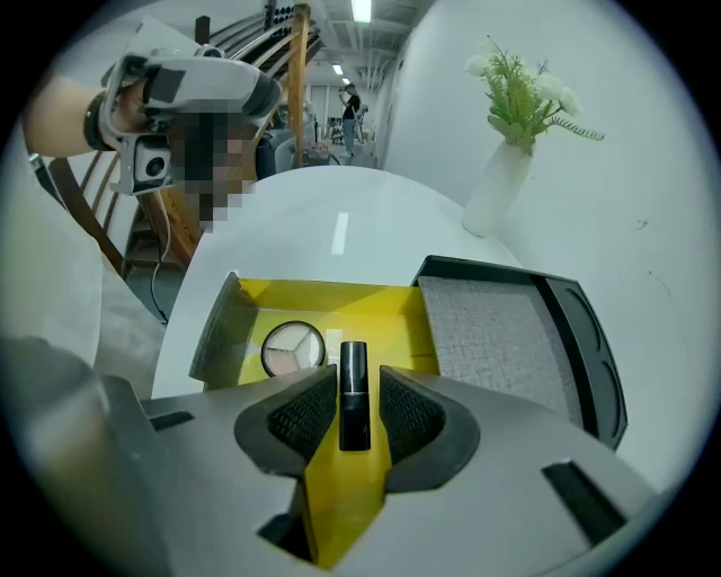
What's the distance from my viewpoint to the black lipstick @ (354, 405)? Around 4.1 inches.
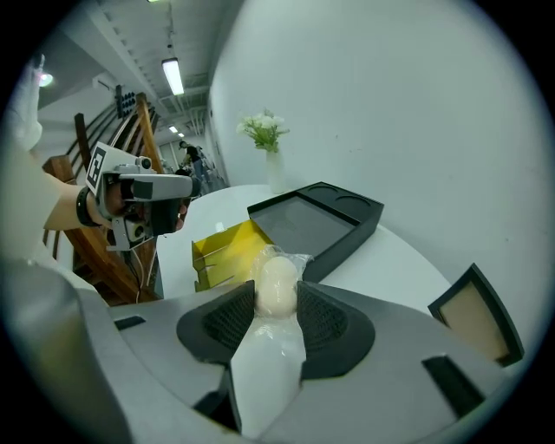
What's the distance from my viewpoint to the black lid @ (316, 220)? Around 10.0 inches.
